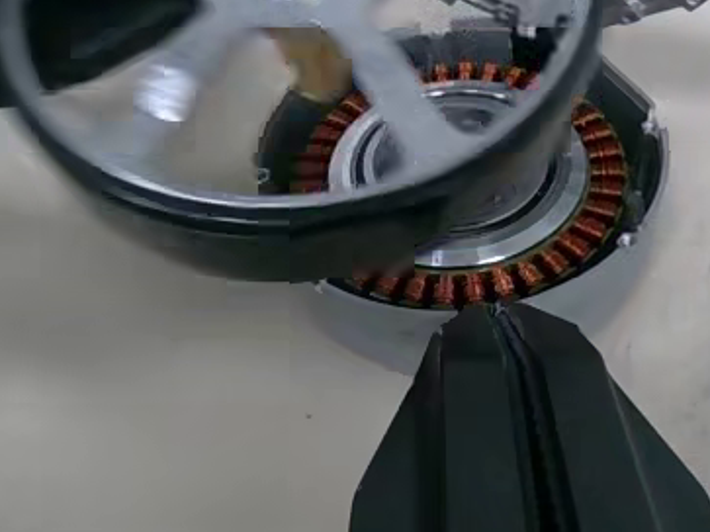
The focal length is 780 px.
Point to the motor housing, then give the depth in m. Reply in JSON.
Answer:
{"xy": [562, 235], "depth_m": 0.161}

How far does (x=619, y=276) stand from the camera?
179 millimetres

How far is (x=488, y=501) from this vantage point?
6.2 centimetres

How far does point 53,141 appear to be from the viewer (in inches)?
3.49

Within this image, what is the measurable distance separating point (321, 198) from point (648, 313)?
11.6cm

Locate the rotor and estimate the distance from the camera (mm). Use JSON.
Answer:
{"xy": [296, 30], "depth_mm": 92}

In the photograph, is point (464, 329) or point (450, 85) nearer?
point (464, 329)

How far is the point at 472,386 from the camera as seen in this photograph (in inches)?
2.88

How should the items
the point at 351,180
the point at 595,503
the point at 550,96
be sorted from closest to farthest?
the point at 595,503, the point at 550,96, the point at 351,180

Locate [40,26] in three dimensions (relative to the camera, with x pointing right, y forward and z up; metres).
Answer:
(-0.040, 0.101, 0.031)

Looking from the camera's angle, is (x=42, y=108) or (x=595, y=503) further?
(x=42, y=108)

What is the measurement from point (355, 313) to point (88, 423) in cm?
6.6

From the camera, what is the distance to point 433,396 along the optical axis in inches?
2.94

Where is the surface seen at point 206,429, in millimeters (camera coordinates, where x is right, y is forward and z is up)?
(-33, 176, -36)

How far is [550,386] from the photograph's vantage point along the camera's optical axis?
0.072 meters

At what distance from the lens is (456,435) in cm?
6.8

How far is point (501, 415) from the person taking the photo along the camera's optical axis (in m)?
0.070

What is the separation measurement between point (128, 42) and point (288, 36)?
0.029m
